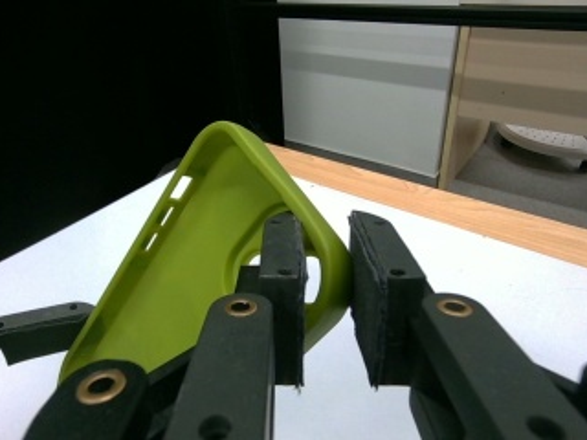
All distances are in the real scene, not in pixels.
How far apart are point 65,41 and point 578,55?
1.40m

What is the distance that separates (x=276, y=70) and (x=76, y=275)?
122.9 cm

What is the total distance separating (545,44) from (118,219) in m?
1.25

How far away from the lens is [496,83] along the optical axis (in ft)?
4.19

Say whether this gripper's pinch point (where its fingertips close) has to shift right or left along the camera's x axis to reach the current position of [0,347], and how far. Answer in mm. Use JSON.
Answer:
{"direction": "left", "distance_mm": 130}

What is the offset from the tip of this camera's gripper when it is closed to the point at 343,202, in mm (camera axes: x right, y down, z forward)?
(52, -27, 362)

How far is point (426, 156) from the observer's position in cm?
154.8

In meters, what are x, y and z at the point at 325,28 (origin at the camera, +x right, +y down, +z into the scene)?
(0.123, -0.731, 1.513)

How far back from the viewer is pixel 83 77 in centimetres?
109.2

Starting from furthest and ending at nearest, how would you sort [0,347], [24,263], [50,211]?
[50,211]
[24,263]
[0,347]

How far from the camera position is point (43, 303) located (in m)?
0.37

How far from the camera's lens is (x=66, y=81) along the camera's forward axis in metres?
1.06

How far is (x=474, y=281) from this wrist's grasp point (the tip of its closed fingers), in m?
0.29

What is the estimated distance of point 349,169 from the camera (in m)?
0.58

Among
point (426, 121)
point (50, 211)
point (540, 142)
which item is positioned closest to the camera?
point (50, 211)

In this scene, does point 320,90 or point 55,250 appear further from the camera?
point 320,90

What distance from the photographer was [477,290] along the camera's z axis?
0.34 meters

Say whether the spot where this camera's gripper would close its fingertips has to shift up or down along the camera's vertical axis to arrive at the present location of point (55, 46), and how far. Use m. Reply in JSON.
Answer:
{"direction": "up", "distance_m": 0.452}

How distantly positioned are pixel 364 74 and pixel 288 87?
385 mm

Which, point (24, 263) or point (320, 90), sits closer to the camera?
point (24, 263)

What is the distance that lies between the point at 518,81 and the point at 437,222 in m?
1.07

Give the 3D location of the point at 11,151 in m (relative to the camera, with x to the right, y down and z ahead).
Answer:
(-0.706, -0.173, 0.988)

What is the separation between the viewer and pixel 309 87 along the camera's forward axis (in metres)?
1.70

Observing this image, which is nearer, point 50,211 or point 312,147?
point 50,211

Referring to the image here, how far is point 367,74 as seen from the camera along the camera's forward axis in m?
1.50

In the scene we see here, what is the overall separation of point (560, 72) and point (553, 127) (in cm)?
17.1

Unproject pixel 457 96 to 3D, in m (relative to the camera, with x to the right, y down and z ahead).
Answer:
(0.563, -0.424, 1.362)
